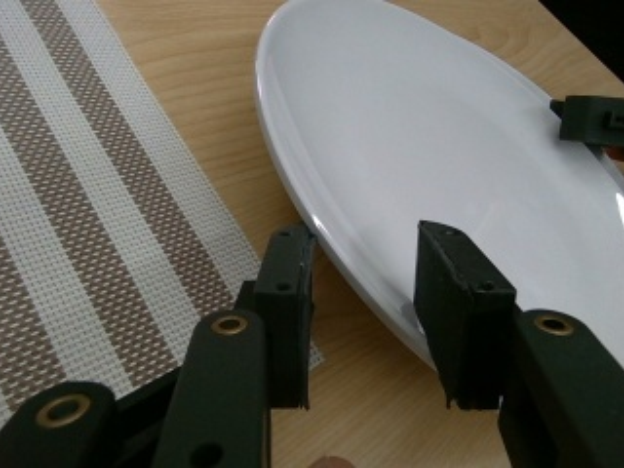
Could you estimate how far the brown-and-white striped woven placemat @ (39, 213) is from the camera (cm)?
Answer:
11.5
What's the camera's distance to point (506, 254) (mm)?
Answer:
176
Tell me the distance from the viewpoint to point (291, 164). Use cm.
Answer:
10.6
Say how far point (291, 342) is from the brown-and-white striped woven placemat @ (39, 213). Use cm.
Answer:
8.4
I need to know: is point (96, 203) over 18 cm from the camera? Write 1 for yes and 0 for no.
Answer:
0
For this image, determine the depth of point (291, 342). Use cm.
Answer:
7.4
